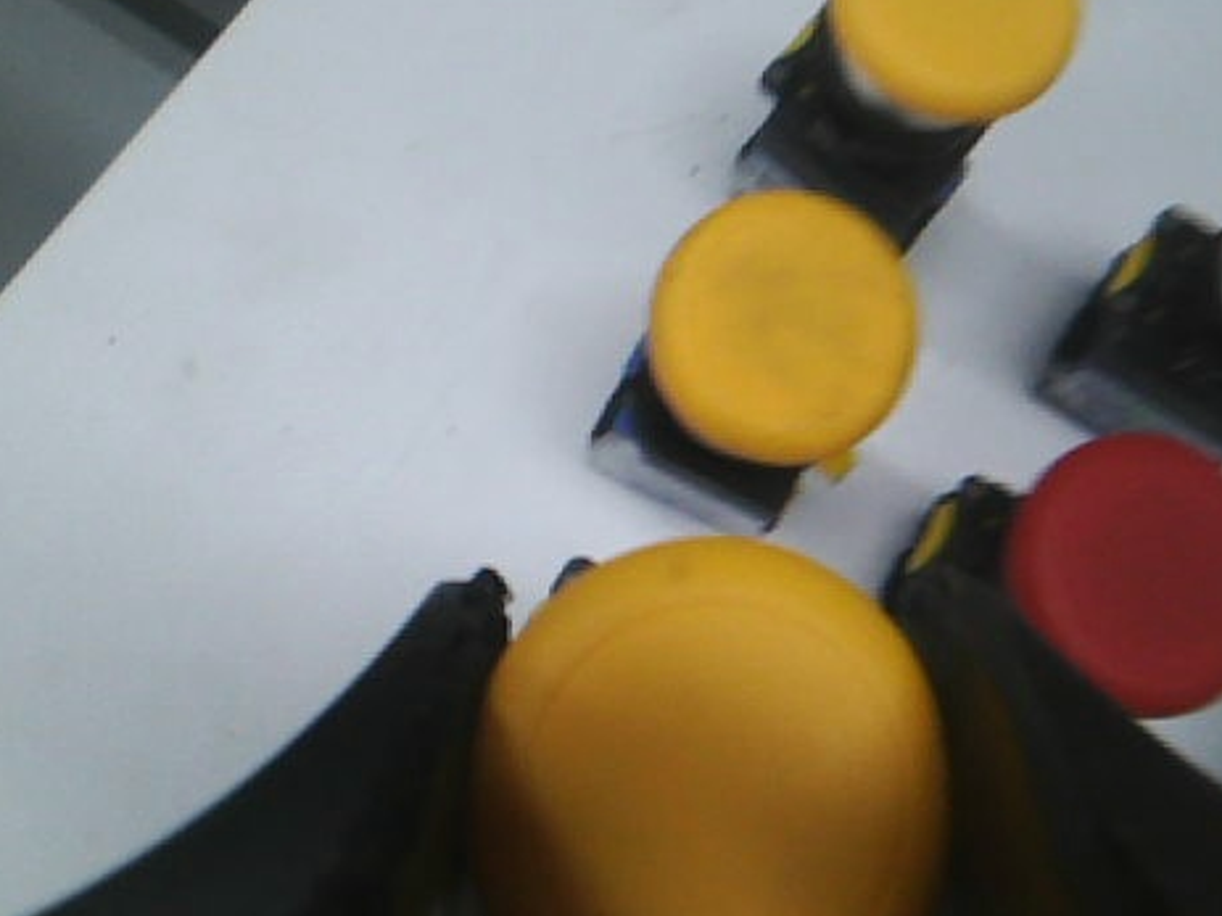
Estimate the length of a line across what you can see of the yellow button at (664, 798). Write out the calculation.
Physical size ≈ 3.8 cm
Edges: (473, 798), (943, 798)
Size in pixels = 943 − 473 = 470 px
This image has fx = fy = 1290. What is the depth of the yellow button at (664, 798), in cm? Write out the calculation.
Depth = focal length × physical size ÷ size in pixels = 1290 × 3.8 ÷ 470 = 10.4 cm
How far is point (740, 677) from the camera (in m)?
0.104
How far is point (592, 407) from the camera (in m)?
0.247
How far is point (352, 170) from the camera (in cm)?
25.2
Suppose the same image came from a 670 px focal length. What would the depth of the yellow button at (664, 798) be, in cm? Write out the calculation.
Depth = focal length × physical size ÷ size in pixels = 670 × 3.8 ÷ 470 = 5.4 cm
